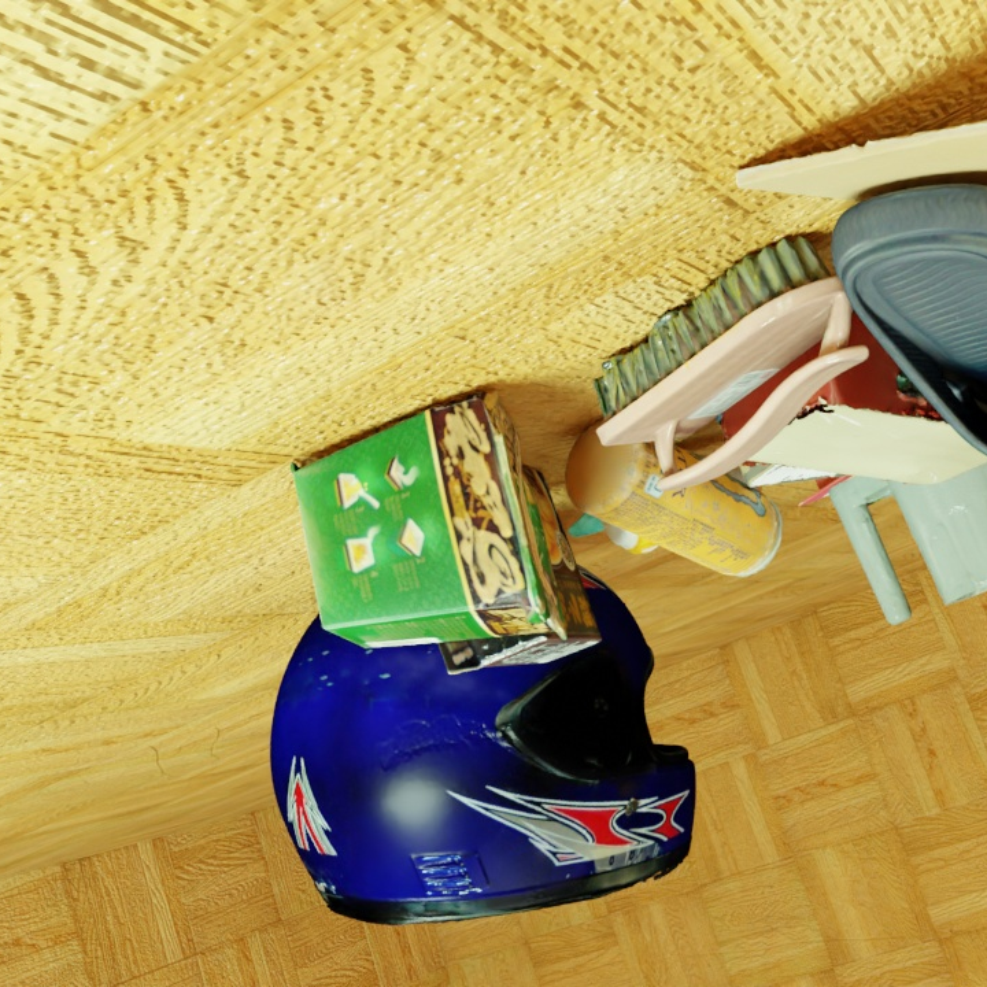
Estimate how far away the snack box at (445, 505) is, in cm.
61.8
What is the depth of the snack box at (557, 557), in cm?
71.8
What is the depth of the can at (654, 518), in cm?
75.1
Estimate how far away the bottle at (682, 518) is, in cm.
84.0
